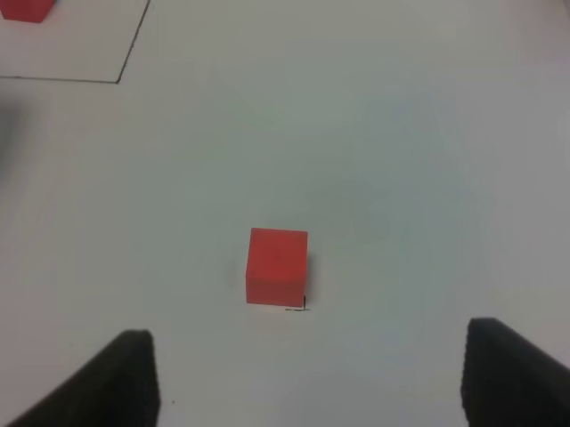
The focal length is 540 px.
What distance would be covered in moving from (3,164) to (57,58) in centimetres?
13.9

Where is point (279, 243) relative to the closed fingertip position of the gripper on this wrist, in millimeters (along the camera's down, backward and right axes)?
(-10, -258, -8)

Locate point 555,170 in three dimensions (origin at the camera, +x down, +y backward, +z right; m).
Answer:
(-0.039, -0.483, 0.237)

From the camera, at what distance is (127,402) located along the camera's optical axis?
101 millimetres

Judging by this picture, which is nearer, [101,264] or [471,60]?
[101,264]

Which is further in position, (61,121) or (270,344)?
(61,121)

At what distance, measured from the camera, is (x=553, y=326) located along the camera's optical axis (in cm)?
39.0

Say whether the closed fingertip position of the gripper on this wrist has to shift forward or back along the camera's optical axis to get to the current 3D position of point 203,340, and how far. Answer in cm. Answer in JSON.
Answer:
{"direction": "forward", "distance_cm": 24.8}

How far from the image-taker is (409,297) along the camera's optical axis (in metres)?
0.397

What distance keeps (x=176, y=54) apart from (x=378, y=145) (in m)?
0.223

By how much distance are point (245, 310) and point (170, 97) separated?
0.762 feet

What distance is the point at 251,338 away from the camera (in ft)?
1.219

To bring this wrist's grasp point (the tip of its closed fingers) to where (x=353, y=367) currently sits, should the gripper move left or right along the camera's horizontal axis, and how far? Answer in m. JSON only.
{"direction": "right", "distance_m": 0.042}

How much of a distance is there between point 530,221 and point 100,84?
40.2 centimetres

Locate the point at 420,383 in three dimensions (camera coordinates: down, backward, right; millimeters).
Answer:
(111, -359, 88)

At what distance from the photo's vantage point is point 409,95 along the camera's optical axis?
53.0 cm

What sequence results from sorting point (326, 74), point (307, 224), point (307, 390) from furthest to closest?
point (326, 74), point (307, 224), point (307, 390)

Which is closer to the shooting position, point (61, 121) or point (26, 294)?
point (26, 294)

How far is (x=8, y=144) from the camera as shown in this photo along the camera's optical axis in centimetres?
46.4

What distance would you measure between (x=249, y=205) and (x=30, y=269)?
6.59 inches

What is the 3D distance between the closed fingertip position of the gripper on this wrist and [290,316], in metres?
0.267

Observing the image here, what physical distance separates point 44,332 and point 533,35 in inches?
22.27

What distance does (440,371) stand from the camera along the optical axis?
0.365m

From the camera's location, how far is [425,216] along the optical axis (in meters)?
0.443

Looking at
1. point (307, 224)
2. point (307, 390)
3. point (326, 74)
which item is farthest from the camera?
point (326, 74)

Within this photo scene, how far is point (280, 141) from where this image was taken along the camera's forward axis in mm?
484

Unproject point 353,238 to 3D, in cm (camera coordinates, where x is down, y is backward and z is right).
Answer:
(1.9, -42.6, 5.2)
